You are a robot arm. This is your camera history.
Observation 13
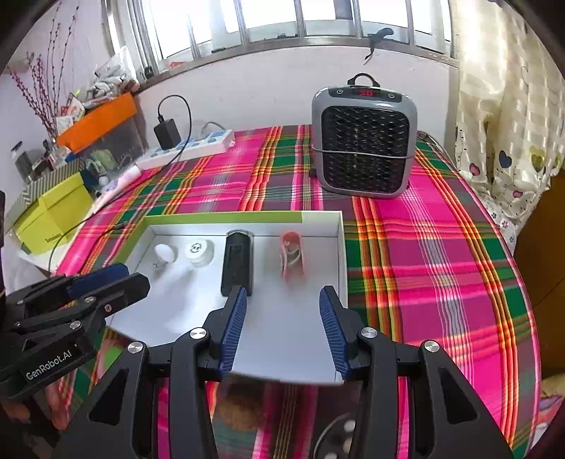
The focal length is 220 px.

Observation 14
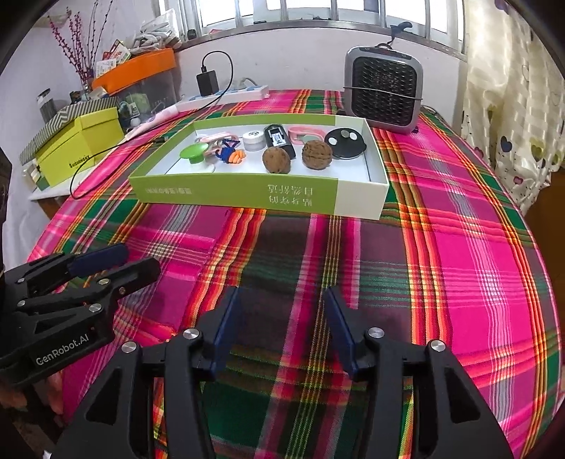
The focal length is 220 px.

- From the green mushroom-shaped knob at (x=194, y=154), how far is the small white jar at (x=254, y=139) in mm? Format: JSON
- {"estimate_mm": 72}
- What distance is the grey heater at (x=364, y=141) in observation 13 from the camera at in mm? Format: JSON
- {"estimate_mm": 197}
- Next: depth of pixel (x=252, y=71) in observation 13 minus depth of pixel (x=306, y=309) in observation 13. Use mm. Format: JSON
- {"estimate_mm": 248}
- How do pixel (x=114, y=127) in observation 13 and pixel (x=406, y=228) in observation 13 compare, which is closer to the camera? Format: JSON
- {"estimate": "pixel (x=406, y=228) in observation 13"}
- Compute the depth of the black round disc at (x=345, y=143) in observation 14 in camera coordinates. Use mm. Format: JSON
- {"estimate_mm": 215}
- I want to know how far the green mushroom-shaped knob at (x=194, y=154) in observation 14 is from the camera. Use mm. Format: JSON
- {"estimate_mm": 199}
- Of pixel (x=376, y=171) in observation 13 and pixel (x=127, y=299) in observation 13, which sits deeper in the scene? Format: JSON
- {"estimate": "pixel (x=376, y=171) in observation 13"}
